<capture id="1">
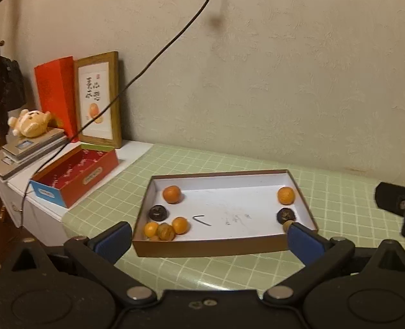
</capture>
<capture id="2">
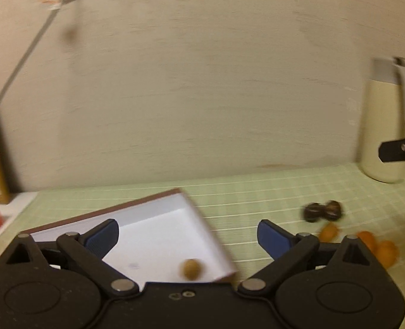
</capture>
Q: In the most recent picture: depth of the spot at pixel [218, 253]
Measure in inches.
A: 10 in
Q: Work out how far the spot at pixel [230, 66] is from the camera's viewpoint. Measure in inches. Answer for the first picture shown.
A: 24 in
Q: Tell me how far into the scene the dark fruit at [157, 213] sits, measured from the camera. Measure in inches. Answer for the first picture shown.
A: 19 in
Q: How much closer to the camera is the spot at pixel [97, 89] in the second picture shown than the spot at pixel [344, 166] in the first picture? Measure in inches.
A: 6 in
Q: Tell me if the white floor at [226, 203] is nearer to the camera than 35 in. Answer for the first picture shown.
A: Yep
